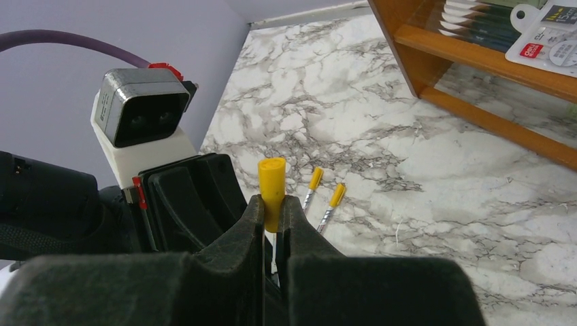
**In terms of distance to the camera, which is greater: the spot at pixel (204, 53) or the spot at pixel (24, 134)?**
the spot at pixel (204, 53)

**In terms of distance to the camera, which is greater: the spot at pixel (325, 299) or the spot at pixel (526, 159)?**
the spot at pixel (526, 159)

**In terms of distance to the camera, which is greater: the spot at pixel (261, 191) or the spot at pixel (541, 31)?**
the spot at pixel (541, 31)

